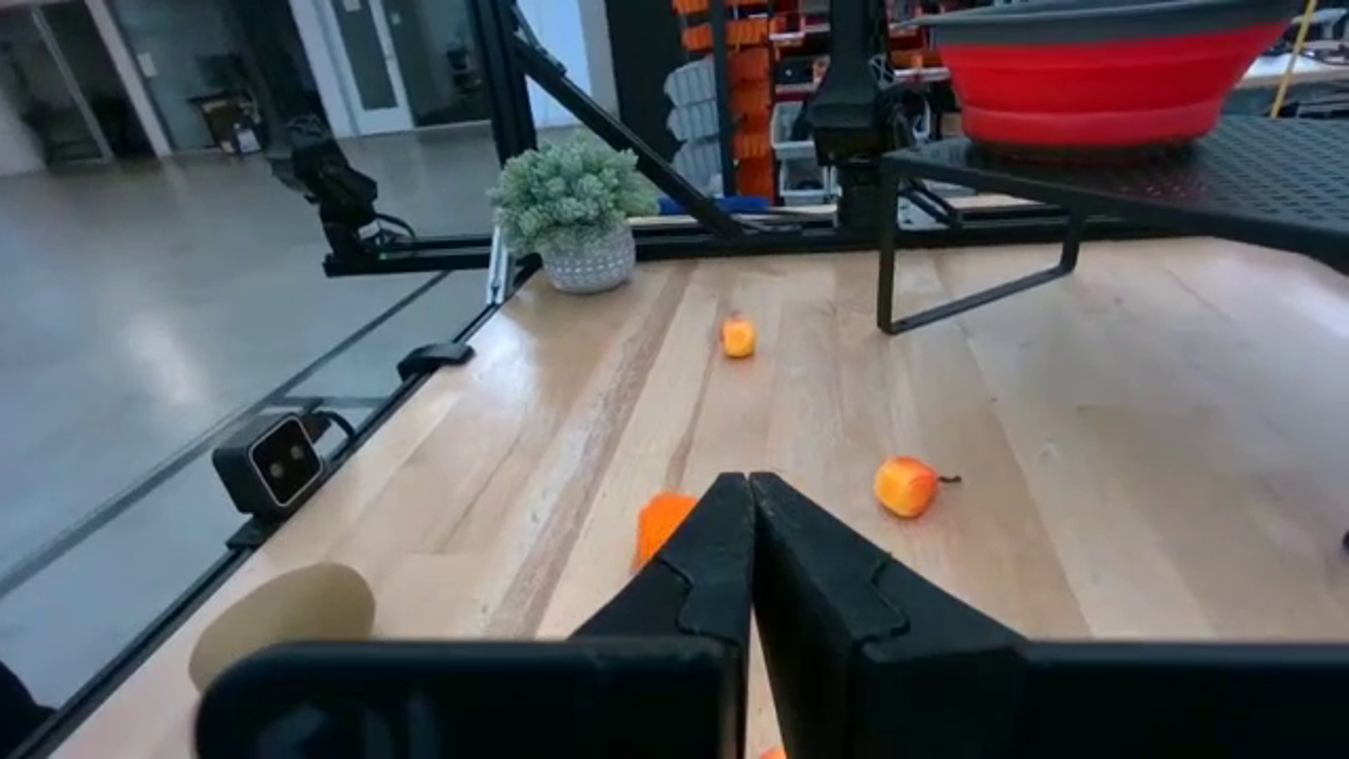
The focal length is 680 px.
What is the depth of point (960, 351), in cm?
49.6
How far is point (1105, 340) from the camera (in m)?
0.49
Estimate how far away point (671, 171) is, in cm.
71.0
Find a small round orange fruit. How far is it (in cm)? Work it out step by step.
Location: (907, 477)
Endpoints: (880, 470), (931, 501)
Size in the image = sqrt((931 - 880)^2 + (501 - 470)^2) = 60 px
Physical size ≈ 2.9 cm
Depth = focal length * physical size / size in the image = 680 * 2.9 / 60 = 32.9 cm
